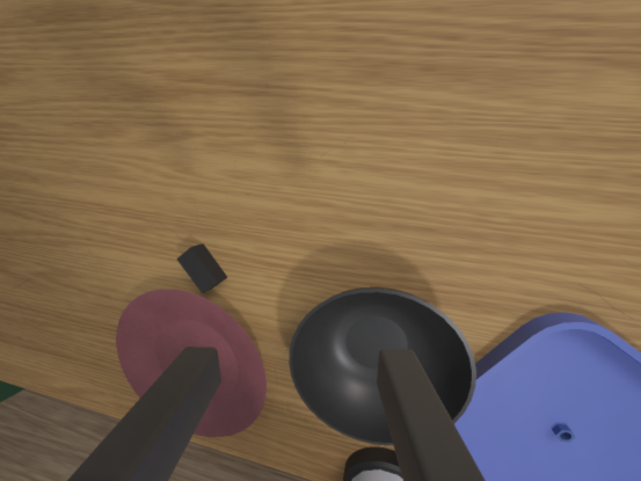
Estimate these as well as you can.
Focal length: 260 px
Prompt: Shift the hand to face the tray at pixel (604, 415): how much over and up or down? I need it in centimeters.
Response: right by 25.7 and down by 12.2

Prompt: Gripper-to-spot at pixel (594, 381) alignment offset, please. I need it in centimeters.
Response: right by 24.1 and down by 9.0

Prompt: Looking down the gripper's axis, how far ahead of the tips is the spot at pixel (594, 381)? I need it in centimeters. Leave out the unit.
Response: 10.3

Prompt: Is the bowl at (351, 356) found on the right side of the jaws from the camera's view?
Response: yes

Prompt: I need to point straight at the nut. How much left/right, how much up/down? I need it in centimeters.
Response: right by 22.4 and down by 14.3

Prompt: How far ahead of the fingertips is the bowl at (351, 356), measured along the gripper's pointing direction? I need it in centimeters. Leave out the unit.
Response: 14.3

